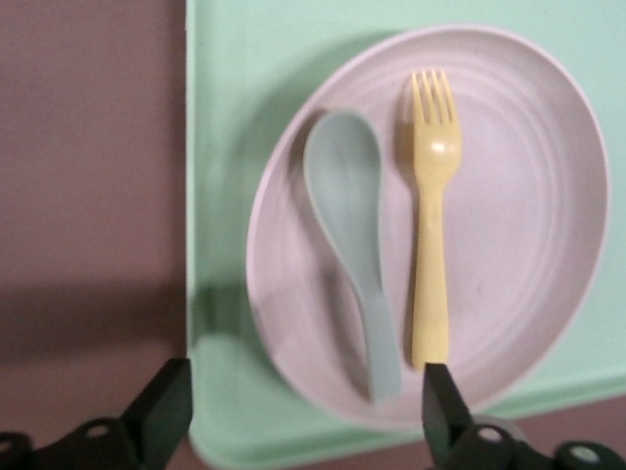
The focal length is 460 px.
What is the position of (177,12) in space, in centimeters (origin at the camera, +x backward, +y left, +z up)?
(-18.3, 5.4, 8.9)

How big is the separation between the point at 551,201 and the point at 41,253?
252mm

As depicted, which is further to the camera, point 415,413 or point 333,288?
point 415,413

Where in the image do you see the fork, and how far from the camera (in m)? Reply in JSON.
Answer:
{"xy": [431, 239], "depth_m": 0.223}

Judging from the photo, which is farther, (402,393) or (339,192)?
(402,393)

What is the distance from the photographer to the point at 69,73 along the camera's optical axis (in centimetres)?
17.8

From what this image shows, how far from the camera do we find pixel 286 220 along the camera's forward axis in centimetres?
20.8

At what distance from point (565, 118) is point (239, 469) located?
247mm

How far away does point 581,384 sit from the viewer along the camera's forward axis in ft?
1.02

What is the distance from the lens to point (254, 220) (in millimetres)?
192

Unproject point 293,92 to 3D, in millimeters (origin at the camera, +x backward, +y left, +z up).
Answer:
(-201, 8, 62)

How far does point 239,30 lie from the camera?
0.615ft

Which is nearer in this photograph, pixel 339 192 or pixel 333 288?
pixel 339 192

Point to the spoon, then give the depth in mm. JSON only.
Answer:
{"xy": [349, 235], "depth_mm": 205}

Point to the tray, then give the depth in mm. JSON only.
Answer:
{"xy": [250, 0], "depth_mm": 186}

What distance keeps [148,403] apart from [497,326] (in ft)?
0.66

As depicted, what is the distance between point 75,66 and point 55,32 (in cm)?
1.3

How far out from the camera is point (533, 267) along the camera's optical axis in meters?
0.26

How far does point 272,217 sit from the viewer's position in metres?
0.20

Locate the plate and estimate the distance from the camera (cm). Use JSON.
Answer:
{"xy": [535, 215], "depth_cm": 25.2}

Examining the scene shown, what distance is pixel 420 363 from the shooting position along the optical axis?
24.3cm
